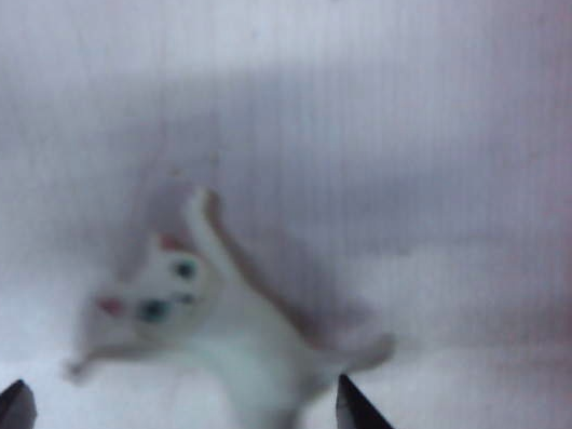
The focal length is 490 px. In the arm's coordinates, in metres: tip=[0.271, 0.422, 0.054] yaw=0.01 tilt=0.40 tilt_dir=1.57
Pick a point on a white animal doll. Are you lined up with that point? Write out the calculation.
White animal doll: pixel (227, 334)
Where the gripper would land: (195, 342)
Offset right in the picture ≈ 0.008 m
Offset up in the picture ≈ 0.002 m
Picture right, in the arm's axes = (cos(yaw), sin(yaw)) = (cos(0.01), sin(0.01)) = (1.000, 0.010)
Picture up, in the arm's axes = (-sin(yaw), cos(yaw)) = (-0.010, 1.000)
Move = offset right × picture right + offset up × picture up = 0.008 × (1.000, 0.010) + 0.002 × (-0.010, 1.000) = (0.008, 0.002) m
Target = tip + move = (0.271, 0.422) + (0.008, 0.002) = (0.279, 0.424) m
Length of the move = √(0.008² + 0.002²) = 0.008 m
Lined up (within 0.02 m)? 0.008 < 0.02, so yes
